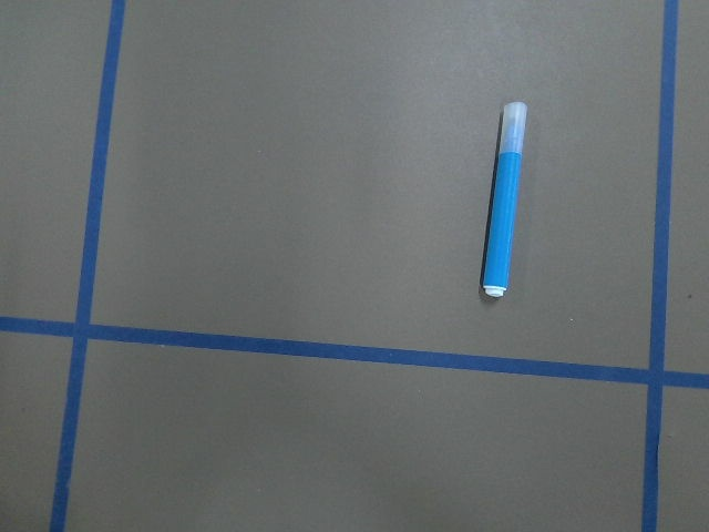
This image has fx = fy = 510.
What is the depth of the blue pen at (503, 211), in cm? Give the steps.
Real size ≈ 13.4 cm
Edges: (494, 296), (515, 102)
Size in the image = √((515 - 494)² + (296 - 102)²) = 195 px
Depth = focal length × real size / size in the image = 510 × 13.4 / 195 = 35.0 cm
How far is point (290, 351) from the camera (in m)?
0.350
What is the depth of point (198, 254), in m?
0.356
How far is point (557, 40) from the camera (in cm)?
36.6
